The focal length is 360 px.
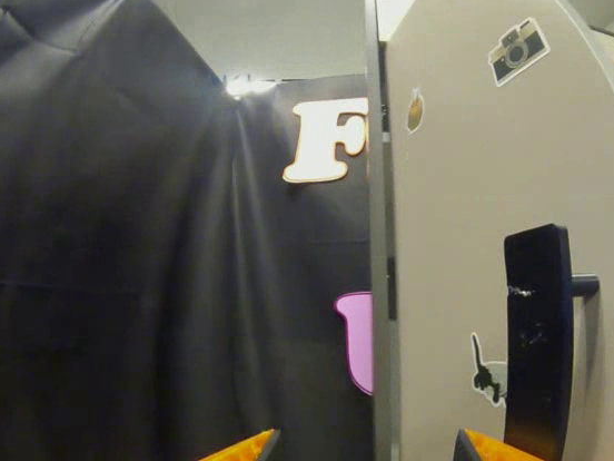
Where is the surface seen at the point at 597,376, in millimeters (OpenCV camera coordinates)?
(101, 56, 83)

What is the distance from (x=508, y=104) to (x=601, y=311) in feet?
0.416

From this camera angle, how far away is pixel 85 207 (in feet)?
1.463

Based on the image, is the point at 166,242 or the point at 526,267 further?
the point at 166,242

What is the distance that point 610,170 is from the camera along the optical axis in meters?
0.090

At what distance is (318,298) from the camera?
73.6cm

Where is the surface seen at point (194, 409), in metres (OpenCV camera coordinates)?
(-0.248, 0.393, 0.611)

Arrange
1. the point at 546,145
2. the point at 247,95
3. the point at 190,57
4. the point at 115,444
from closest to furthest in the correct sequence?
the point at 546,145, the point at 115,444, the point at 190,57, the point at 247,95

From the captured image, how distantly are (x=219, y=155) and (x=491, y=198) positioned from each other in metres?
0.754

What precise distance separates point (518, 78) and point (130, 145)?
59.0cm

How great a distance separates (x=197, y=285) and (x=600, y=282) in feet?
2.321

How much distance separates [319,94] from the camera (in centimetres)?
86.8

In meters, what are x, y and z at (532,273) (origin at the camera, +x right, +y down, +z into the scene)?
(0.078, 0.015, 0.105)

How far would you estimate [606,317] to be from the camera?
86 mm

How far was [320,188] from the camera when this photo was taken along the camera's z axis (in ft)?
2.580

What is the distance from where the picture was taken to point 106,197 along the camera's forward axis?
1.620 ft

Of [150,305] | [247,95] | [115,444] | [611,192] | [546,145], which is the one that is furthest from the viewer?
[247,95]

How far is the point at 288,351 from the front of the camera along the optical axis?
72.1cm

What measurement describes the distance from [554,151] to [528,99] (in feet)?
0.125

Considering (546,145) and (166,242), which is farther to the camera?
(166,242)

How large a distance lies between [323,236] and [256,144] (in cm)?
31.1

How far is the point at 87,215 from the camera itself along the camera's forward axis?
0.449 m

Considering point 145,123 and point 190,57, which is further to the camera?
point 190,57
